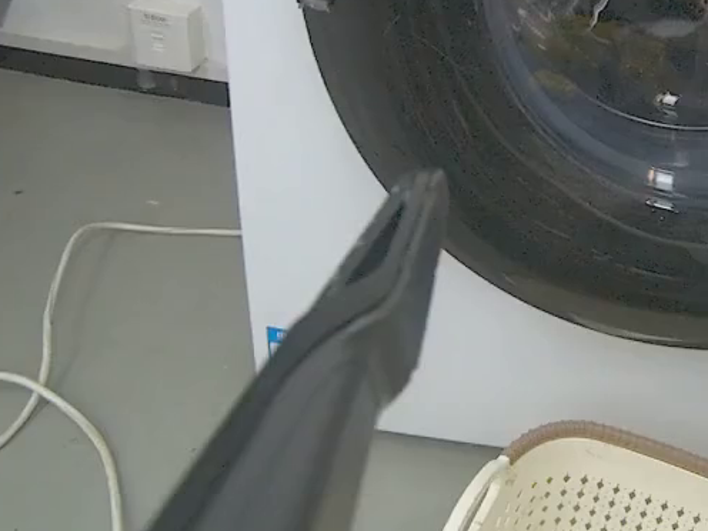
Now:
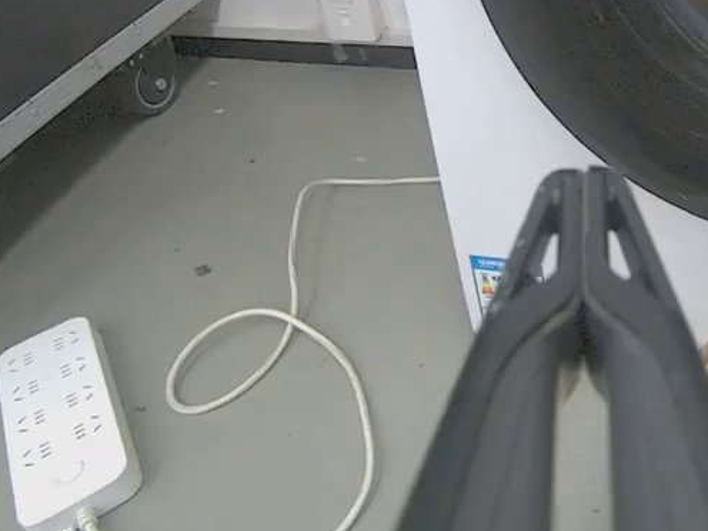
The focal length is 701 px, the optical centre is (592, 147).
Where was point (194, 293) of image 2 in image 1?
out of view
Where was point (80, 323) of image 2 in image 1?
out of view
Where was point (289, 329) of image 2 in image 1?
[33, 398]
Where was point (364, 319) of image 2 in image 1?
[129, 390]
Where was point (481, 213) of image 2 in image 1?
[285, 280]
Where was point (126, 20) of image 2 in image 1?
out of view
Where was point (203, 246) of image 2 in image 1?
out of view
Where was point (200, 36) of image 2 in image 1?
out of view
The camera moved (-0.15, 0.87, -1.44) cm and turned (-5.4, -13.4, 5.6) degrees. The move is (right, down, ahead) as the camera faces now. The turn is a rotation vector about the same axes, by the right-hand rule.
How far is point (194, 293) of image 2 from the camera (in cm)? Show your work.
Same point in image 1: out of view, so can't triangulate
Estimated depth ≈ 82.8 cm
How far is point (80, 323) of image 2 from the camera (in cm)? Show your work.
Same point in image 1: out of view, so can't triangulate
Estimated depth ≈ 75.9 cm
